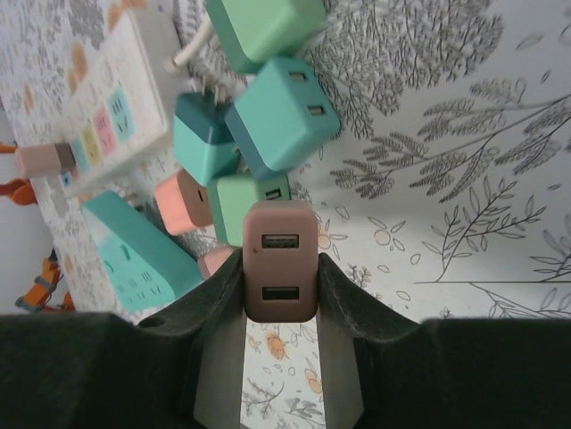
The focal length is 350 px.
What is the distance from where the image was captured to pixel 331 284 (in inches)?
4.06

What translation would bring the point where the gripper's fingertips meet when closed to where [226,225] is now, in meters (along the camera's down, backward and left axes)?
(-0.012, -0.056, 0.034)

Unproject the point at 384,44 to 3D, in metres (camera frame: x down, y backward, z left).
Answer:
(-0.068, -0.140, -0.039)

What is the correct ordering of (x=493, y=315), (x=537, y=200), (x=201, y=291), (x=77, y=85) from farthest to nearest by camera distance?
(x=77, y=85) → (x=493, y=315) → (x=537, y=200) → (x=201, y=291)

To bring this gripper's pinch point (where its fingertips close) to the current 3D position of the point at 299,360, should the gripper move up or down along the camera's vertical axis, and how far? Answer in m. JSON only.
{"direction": "down", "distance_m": 0.081}

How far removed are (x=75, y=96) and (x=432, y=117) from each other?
311 mm

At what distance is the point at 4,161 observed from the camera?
756 mm

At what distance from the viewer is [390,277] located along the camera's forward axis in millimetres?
168

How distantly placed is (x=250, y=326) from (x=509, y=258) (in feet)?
0.631

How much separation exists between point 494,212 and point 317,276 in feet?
0.233

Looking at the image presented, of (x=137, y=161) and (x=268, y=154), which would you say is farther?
(x=137, y=161)

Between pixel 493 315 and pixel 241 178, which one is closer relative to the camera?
pixel 493 315

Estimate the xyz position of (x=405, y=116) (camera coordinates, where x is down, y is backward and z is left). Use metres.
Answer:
(-0.039, -0.142, -0.048)

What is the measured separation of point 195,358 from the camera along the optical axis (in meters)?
0.057

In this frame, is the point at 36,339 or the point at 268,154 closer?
the point at 36,339

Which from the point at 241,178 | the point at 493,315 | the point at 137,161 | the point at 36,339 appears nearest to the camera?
the point at 36,339

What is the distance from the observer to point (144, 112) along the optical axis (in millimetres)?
231

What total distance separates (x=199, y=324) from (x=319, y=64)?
0.134 meters

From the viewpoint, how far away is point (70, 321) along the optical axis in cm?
3.5

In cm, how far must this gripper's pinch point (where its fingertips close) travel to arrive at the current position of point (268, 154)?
4.9

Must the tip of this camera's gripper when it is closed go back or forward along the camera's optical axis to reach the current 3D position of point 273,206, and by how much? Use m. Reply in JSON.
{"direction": "back", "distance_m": 0.028}

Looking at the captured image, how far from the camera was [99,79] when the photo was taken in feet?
0.875

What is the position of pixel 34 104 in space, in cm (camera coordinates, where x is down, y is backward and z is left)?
(-16.8, -53.5, 38.9)

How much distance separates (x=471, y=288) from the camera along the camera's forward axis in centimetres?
14.2

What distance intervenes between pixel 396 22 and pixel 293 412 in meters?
0.258

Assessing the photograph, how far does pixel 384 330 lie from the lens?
0.040 meters

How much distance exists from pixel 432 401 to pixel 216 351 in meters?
0.050
